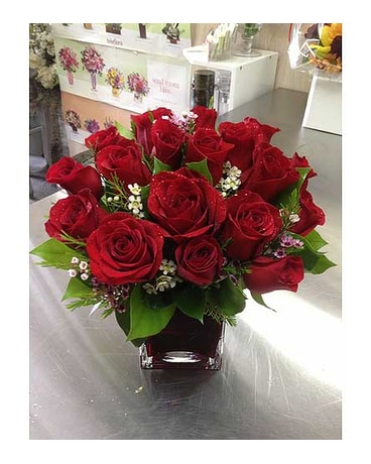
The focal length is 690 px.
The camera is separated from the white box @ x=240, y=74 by 161 cm.
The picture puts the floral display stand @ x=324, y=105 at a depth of 154 cm.
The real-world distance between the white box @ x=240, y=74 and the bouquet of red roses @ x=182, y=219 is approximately 91 cm.
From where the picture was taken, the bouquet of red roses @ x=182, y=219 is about 78 cm away.
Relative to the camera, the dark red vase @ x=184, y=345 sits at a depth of 91 cm.
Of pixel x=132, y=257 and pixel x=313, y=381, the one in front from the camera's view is pixel x=132, y=257.
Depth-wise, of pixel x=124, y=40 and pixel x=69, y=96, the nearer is pixel x=124, y=40.
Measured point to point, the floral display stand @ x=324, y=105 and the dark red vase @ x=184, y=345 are 82 cm apart.
